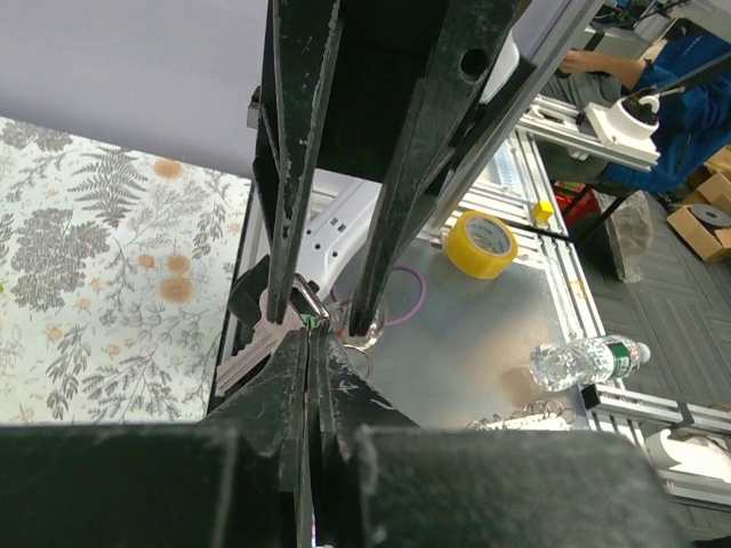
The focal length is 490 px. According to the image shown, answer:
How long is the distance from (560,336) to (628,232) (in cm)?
173.3

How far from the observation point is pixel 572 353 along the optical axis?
683 mm

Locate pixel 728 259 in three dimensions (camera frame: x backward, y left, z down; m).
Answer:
(-2.972, -2.059, -0.081)

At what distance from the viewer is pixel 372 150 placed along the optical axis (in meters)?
0.183

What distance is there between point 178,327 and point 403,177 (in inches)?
19.14

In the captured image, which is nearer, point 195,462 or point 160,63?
point 195,462

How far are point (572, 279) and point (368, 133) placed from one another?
79.3 cm

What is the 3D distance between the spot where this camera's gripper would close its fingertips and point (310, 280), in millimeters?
316

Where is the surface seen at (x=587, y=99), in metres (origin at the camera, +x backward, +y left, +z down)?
(-1.294, -0.558, -0.441)

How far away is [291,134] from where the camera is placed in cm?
13.1

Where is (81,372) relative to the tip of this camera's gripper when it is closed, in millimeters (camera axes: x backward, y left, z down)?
(-335, 280, 82)

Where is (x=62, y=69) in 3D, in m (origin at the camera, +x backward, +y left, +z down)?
(-0.620, 0.405, -0.275)

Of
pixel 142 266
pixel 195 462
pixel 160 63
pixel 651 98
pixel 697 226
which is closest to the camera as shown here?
pixel 195 462

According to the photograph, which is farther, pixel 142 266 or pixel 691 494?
pixel 691 494

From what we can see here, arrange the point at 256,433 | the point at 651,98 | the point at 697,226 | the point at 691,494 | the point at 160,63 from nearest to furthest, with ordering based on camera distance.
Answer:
the point at 256,433 → the point at 160,63 → the point at 691,494 → the point at 651,98 → the point at 697,226

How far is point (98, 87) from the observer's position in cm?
64.2

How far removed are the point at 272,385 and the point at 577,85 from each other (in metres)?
1.450

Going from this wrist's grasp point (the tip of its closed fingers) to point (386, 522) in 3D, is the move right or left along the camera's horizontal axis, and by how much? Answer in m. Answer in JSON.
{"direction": "right", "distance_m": 0.017}

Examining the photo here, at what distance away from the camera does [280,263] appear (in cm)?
13.2

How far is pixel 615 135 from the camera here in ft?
3.956

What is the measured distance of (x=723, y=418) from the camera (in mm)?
771

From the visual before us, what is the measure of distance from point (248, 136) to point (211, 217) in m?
0.137

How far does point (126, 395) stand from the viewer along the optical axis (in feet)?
1.596

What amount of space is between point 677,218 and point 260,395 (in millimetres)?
3393

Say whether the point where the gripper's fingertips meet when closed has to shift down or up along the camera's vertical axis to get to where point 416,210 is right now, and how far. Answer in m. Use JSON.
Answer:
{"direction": "up", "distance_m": 0.043}

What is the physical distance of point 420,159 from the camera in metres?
0.135

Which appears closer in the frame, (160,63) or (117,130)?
(160,63)
